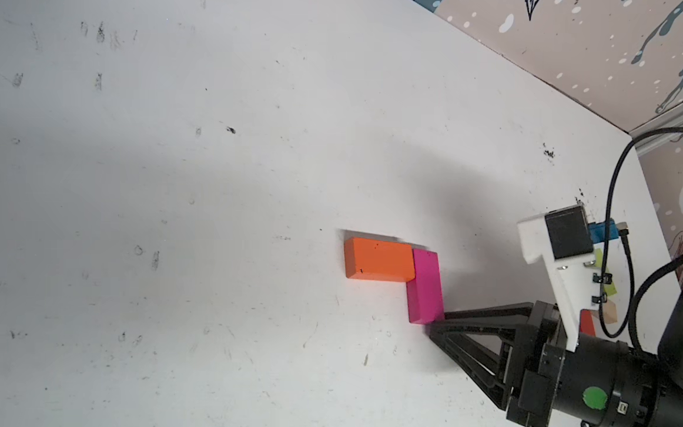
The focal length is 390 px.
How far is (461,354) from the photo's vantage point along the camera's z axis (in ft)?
0.993

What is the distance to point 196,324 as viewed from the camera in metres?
0.249

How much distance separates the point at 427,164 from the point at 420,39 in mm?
171

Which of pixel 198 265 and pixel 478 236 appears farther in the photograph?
pixel 478 236

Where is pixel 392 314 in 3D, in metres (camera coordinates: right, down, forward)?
(0.043, 0.079, 0.322)

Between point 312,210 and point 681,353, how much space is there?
0.853 feet

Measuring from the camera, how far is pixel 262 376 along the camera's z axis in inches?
10.06

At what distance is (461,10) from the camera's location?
576 mm

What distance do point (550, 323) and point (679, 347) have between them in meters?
0.078

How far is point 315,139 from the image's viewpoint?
0.353m

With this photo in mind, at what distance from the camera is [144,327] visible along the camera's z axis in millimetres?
237

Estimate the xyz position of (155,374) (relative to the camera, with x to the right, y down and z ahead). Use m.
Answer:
(-0.104, 0.086, 0.229)

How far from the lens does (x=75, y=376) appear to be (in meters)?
0.213

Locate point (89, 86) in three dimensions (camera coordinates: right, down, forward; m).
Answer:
(-0.159, -0.074, 0.276)

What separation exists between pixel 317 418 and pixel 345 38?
0.340 m

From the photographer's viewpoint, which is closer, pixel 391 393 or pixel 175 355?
pixel 175 355

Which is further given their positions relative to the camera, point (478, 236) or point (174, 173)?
point (478, 236)

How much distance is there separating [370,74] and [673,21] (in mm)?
534

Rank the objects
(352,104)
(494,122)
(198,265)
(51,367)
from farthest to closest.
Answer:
(494,122)
(352,104)
(198,265)
(51,367)

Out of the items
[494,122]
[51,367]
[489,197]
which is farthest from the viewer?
[494,122]

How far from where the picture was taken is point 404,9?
0.500 meters

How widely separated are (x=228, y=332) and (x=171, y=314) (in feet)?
0.114

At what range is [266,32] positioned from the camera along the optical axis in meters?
0.371
